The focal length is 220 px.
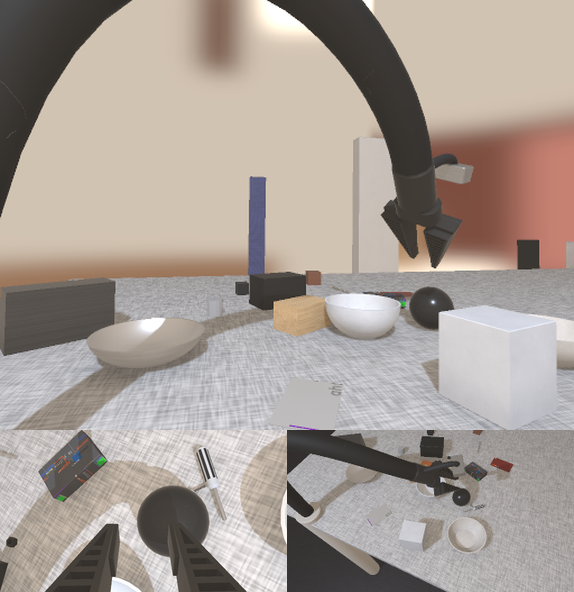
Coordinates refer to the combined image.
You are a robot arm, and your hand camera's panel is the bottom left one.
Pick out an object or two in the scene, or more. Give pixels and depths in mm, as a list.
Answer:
- box (72, 467): 275 mm
- bolt (198, 489): 230 mm
- nut (11, 541): 308 mm
- screwdriver (210, 475): 222 mm
- ball (171, 511): 170 mm

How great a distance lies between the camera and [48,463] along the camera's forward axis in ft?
0.951

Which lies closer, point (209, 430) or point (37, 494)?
point (209, 430)

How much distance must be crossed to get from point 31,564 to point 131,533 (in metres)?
0.148

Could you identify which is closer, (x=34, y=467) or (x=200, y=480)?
(x=200, y=480)

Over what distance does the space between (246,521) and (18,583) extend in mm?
293

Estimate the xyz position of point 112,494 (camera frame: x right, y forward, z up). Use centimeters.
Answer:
(-3.9, 27.0, 2.0)

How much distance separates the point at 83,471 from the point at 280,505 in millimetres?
220

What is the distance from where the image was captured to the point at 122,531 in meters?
0.254

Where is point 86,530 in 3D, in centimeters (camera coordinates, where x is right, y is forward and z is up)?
(-7.1, 27.1, -2.5)

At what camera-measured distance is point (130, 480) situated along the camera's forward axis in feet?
0.872

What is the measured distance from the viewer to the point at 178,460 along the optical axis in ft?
0.821

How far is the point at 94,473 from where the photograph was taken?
0.284 m

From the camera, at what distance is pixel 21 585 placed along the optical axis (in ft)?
0.939

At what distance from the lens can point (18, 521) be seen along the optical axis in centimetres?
31.3

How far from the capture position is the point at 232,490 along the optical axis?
22.2cm

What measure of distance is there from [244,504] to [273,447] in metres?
0.065
